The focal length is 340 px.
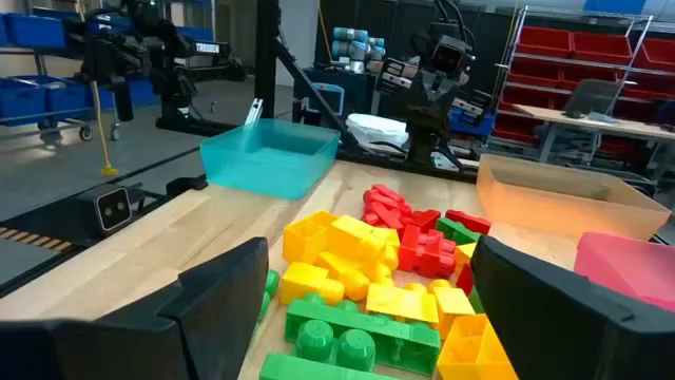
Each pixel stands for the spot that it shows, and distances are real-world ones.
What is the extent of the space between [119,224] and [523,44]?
4.539 metres

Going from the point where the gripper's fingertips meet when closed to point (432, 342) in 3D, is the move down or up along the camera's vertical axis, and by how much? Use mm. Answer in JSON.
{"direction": "down", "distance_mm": 99}

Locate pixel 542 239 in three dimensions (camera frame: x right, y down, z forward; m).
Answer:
(0.313, 0.072, 0.521)

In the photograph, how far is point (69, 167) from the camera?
2.656 metres

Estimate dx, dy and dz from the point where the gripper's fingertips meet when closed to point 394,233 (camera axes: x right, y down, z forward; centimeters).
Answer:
(5.8, 3.2, 30.8)

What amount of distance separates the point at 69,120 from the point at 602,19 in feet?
18.724

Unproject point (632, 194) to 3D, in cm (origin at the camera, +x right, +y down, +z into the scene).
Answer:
(50.3, 0.4, 57.9)

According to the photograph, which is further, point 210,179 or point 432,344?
point 210,179

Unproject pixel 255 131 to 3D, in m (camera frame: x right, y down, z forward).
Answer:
(-0.179, -0.131, 0.733)

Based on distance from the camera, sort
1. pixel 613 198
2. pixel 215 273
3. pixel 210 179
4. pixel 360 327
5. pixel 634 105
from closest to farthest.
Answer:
pixel 215 273 < pixel 360 327 < pixel 210 179 < pixel 613 198 < pixel 634 105

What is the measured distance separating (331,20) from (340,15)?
5.17 inches

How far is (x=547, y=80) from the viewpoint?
384.1 cm

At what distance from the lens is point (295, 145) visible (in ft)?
2.511

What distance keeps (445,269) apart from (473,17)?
14.978 ft

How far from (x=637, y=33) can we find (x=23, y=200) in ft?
18.976

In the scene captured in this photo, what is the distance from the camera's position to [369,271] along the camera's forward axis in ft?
1.150

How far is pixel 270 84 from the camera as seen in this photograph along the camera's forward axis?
2.434 ft

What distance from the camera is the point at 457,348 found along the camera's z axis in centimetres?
27.0

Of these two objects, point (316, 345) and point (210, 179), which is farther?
point (210, 179)

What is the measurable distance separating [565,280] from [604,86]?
4443 millimetres

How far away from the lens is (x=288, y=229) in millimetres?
359

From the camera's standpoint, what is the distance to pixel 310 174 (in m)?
0.564

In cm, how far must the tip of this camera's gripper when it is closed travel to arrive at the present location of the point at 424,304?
22.4

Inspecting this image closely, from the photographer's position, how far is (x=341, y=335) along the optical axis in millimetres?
276

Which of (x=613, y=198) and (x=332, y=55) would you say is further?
(x=332, y=55)

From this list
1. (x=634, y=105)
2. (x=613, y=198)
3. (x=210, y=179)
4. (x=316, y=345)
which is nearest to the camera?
(x=316, y=345)

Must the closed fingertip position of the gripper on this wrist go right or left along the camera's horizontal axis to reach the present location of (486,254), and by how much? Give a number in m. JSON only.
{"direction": "right", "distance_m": 0.031}
